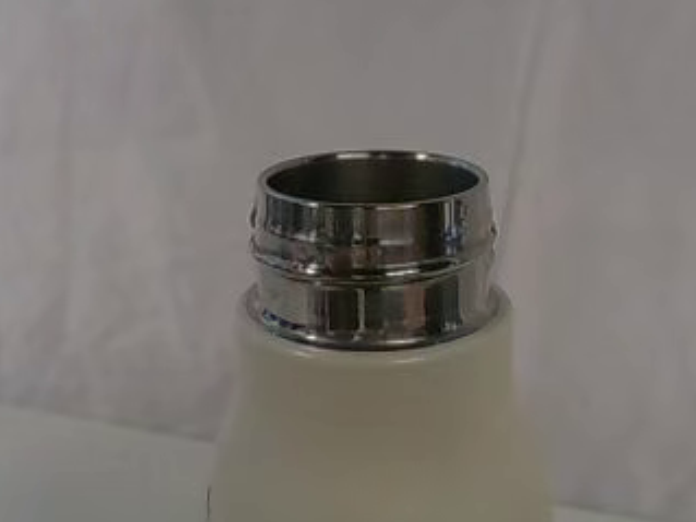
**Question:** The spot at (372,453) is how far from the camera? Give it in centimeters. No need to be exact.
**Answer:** 14 cm

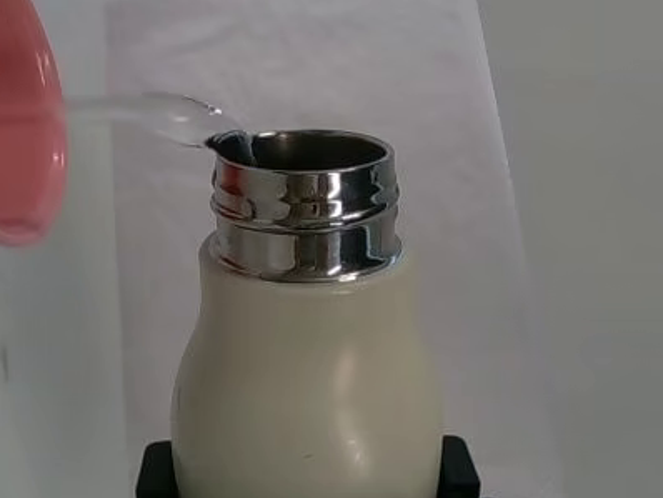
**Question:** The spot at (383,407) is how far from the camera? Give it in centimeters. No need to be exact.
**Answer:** 15 cm

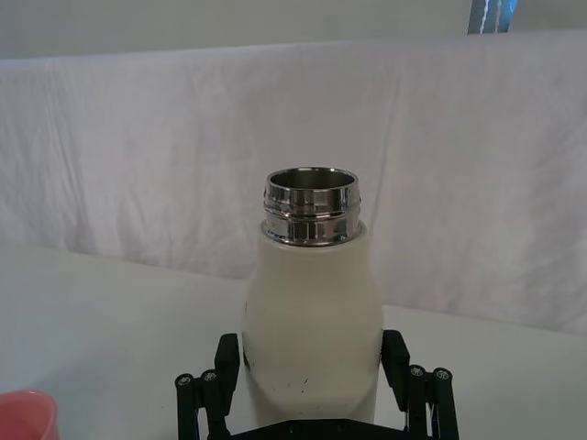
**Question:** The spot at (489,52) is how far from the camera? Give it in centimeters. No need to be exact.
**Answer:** 38 cm

